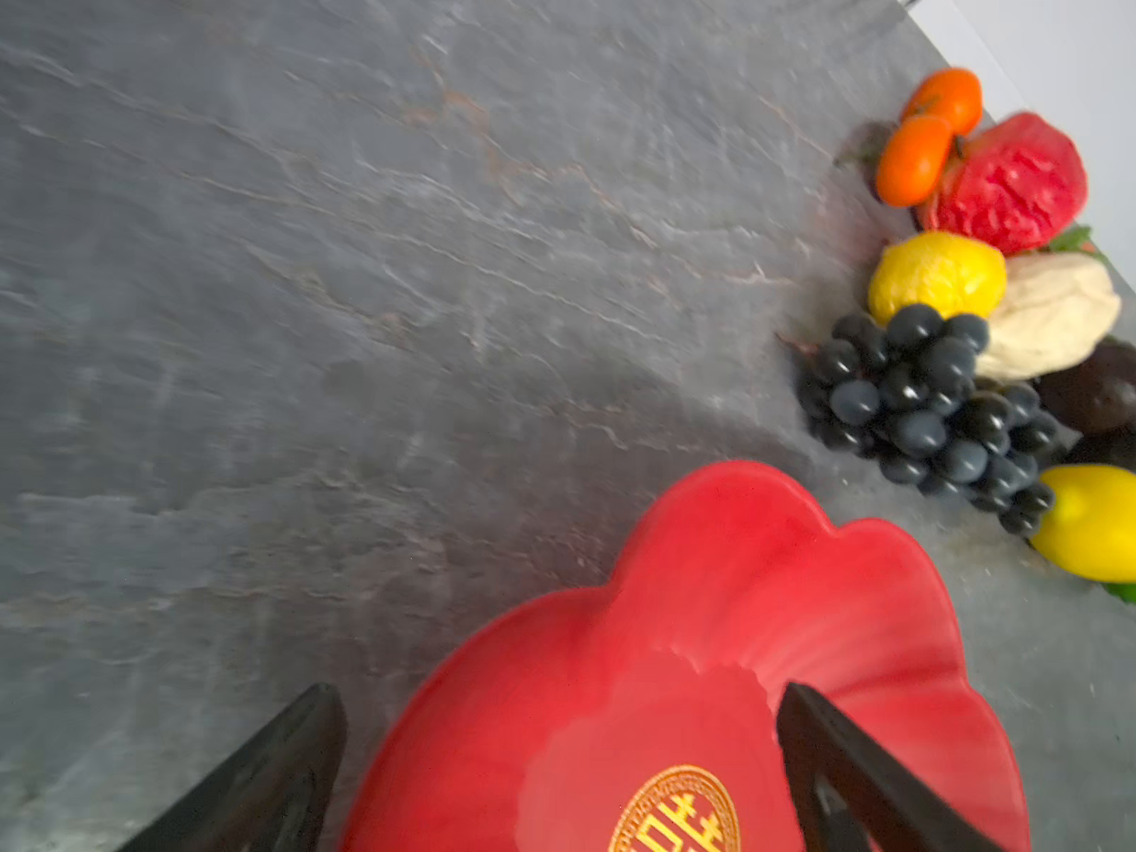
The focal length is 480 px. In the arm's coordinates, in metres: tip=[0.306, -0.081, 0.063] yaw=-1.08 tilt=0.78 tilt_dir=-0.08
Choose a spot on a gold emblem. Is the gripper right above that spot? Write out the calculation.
Gold emblem: at (678, 814)
Where the gripper would land: (472, 634)
Offset right in the picture ≈ 0.073 m
Offset up in the picture ≈ -0.062 m
Picture right, in the arm's axes = (cos(yaw), sin(yaw)) = (cos(-1.08), sin(-1.08)) = (0.471, -0.882)
Picture up, in the arm's axes = (-sin(yaw), cos(yaw)) = (0.882, 0.471)
Move = offset right × picture right + offset up × picture up = 0.073 × (0.471, -0.882) + (-0.062) × (0.882, 0.471) = (-0.020, -0.094) m
New position = tip + move = (0.306, -0.081) + (-0.020, -0.094) = (0.286, -0.175) m
Distance to move = √((-0.020)² + (-0.094)²) = 0.096 m
Lined up (within 0.02 m)? 0.096 ≥ 0.02, so no
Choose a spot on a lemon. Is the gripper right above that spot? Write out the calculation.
Lemon: at (943, 270)
Where the gripper would land: (472, 634)
Offset right in the picture ≈ 0.211 m
Offset up in the picture ≈ 0.141 m
Picture right, in the arm's axes = (cos(yaw), sin(yaw)) = (cos(-1.08), sin(-1.08)) = (0.471, -0.882)
Picture up, in the arm's axes = (-sin(yaw), cos(yaw)) = (0.882, 0.471)
Move = offset right × picture right + offset up × picture up = 0.211 × (0.471, -0.882) + 0.141 × (0.882, 0.471) = (0.224, -0.120) m
New position = tip + move = (0.306, -0.081) + (0.224, -0.120) = (0.530, -0.201) m
Distance to move = √(0.224² + (-0.120)²) = 0.254 m
Lined up (within 0.02 m)? 0.254 ≥ 0.02, so no
